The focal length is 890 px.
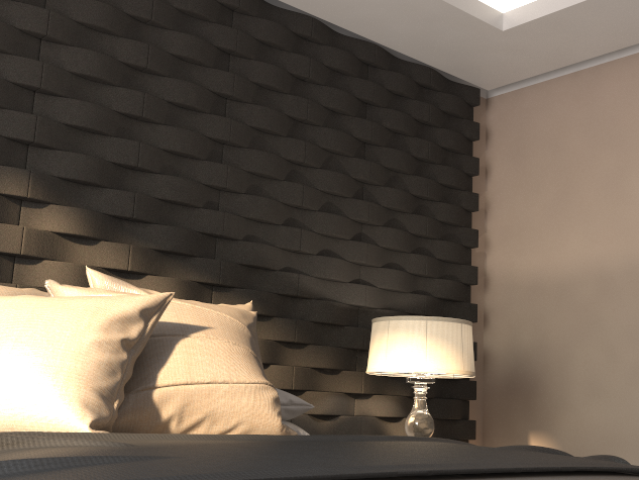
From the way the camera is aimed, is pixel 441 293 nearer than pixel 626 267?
No

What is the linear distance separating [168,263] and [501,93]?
234cm

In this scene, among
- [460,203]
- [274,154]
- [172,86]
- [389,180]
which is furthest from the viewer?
[460,203]

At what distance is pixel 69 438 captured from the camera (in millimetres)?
1626

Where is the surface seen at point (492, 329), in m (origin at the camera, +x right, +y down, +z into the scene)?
(0.93, 0.48, 4.72)

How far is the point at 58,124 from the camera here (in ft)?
10.7

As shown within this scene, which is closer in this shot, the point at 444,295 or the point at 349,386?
the point at 349,386

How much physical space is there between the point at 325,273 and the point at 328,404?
0.58m

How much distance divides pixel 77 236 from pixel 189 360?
3.78 feet

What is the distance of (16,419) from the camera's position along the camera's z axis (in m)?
1.98

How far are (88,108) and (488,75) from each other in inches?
88.1

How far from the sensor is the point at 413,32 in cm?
422

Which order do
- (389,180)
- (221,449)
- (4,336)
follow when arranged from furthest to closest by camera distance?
(389,180) → (4,336) → (221,449)

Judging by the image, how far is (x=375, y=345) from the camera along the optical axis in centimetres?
369

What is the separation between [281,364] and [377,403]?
0.57m

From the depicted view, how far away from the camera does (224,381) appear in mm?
2322

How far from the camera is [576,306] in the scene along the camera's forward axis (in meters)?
4.32

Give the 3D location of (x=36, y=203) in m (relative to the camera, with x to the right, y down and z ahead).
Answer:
(-0.99, -0.13, 3.20)

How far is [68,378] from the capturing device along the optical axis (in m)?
2.00

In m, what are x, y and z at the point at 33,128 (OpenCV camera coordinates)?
(-0.99, -0.39, 3.19)

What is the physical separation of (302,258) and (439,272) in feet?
2.91

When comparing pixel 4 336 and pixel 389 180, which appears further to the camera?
pixel 389 180

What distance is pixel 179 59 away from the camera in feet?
12.0
